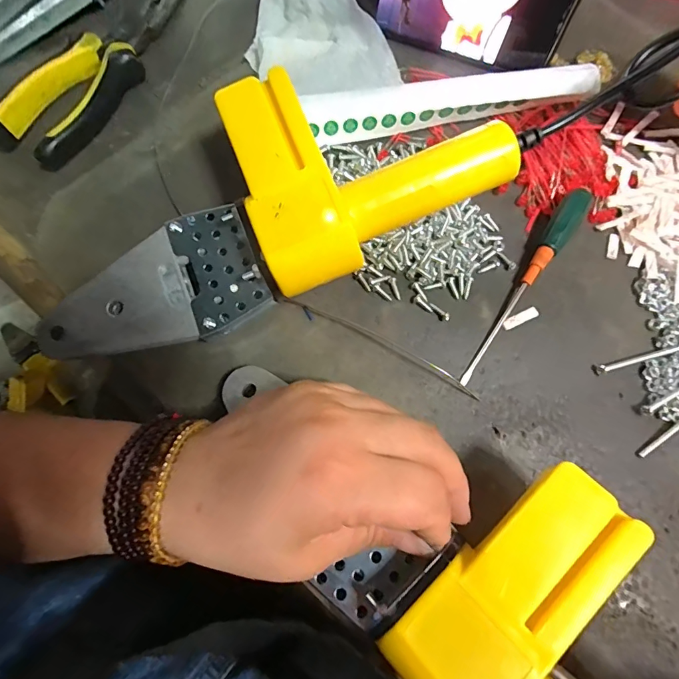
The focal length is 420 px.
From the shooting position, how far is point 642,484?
0.747ft

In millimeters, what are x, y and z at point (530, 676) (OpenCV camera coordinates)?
(70, 123, 153)

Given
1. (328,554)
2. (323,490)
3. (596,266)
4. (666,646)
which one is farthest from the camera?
(596,266)

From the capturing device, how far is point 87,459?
17.6 cm

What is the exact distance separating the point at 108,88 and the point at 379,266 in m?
0.219

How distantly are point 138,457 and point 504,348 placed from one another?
204 mm

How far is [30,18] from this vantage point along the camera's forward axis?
11.37 inches

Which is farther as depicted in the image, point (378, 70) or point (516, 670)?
point (378, 70)

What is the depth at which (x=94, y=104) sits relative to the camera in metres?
0.273

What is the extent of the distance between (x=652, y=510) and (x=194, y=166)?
1.114 feet

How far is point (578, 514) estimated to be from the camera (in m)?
0.173

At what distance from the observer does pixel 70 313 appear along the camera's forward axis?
24.0cm

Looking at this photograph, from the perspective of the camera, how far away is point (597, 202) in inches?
11.04

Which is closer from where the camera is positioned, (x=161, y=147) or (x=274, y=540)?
(x=274, y=540)

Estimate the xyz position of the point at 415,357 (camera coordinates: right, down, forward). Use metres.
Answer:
(0.046, 0.011, 0.251)

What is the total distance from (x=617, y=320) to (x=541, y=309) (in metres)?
0.049

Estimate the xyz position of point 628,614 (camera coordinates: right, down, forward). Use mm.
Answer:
(142, 135, 206)

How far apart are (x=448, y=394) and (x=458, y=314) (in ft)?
0.163

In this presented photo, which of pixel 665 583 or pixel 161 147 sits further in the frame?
pixel 161 147

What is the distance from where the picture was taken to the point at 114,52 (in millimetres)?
280

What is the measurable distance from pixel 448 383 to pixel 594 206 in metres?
0.159

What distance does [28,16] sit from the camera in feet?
0.945

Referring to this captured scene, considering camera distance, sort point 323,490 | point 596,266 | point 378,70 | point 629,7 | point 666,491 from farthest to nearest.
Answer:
point 629,7 → point 378,70 → point 596,266 → point 666,491 → point 323,490
